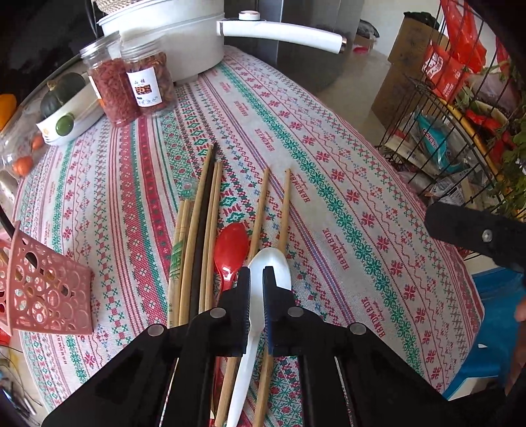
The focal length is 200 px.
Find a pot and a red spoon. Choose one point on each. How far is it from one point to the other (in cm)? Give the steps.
Pot: pixel (189, 54), depth: about 22.5 cm
Red spoon: pixel (230, 249), depth: about 15.7 cm
Gap across the image: about 30.2 cm
Depth gap = 22.5 - 15.7 = 6.8 cm
Total distance = sqrt(gap across the image^2 + depth gap^2) = sqrt(30.2^2 + 6.8^2) = 31.0 cm
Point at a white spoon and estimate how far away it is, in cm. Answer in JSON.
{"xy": [267, 257], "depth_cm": 14.0}
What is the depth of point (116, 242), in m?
0.161
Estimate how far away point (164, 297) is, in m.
0.145
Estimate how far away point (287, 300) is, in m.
0.084
